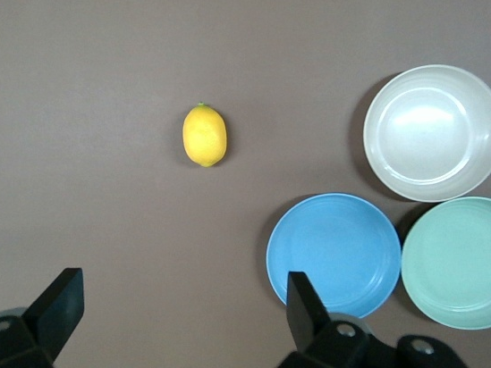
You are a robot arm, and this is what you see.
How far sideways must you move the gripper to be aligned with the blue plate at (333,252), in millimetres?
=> right 200 millimetres
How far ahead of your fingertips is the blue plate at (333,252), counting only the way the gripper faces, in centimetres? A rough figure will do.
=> 35 centimetres
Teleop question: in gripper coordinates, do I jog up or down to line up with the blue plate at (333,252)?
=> down
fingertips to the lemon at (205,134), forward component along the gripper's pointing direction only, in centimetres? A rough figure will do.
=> 32 centimetres
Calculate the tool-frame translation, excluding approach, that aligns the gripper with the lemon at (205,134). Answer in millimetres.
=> right 6 millimetres, up 66 millimetres
